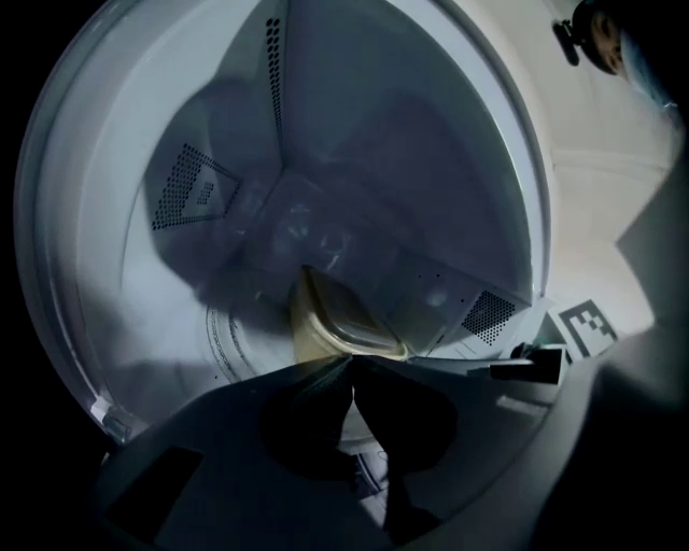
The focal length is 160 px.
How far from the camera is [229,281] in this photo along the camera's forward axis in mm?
172

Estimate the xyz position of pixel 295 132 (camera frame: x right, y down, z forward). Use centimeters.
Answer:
(-4.6, -12.8, 11.5)

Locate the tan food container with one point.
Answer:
(336, 327)

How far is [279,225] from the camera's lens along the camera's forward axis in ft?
0.885

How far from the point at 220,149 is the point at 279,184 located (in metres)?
0.168

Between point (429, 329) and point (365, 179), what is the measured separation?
228mm

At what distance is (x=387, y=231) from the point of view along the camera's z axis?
31.0 centimetres

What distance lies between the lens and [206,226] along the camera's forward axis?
0.447 feet

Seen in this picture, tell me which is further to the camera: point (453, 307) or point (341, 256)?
point (341, 256)

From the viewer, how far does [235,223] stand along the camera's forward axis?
20.4 cm

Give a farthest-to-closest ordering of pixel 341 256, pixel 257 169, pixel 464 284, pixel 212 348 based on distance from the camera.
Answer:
pixel 341 256
pixel 464 284
pixel 257 169
pixel 212 348

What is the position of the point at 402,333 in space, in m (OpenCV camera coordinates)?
(0.094, 0.099, 0.259)

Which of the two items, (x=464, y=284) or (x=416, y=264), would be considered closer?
(x=464, y=284)

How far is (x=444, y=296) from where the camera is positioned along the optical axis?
22.5cm

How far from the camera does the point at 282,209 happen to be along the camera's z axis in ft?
0.855

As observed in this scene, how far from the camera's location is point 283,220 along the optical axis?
10.60 inches

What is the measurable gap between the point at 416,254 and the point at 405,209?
0.131 metres

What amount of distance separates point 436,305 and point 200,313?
28.9 cm
